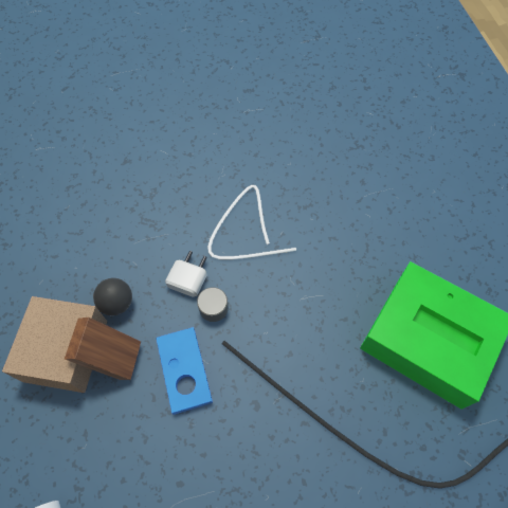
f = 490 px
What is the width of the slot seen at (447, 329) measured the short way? 0.9 inches
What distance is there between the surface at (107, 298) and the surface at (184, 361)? 4.3 inches
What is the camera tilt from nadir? 27 degrees
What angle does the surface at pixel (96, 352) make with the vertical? 35 degrees
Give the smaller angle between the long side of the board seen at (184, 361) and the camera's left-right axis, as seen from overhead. 73 degrees
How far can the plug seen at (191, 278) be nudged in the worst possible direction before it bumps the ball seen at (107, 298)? 1.6 inches
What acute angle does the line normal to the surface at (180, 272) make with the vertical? 1 degree
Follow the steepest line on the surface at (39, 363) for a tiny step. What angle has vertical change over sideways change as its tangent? 0 degrees
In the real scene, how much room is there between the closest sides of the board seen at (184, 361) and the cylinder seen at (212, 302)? 0.7 inches
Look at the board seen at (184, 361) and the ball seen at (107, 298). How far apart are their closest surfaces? 1.8 inches
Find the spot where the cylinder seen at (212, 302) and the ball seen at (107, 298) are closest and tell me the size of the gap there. 2.9 inches
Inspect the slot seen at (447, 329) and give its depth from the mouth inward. 0.5 inches
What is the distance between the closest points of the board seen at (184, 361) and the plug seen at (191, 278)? 1.5 inches
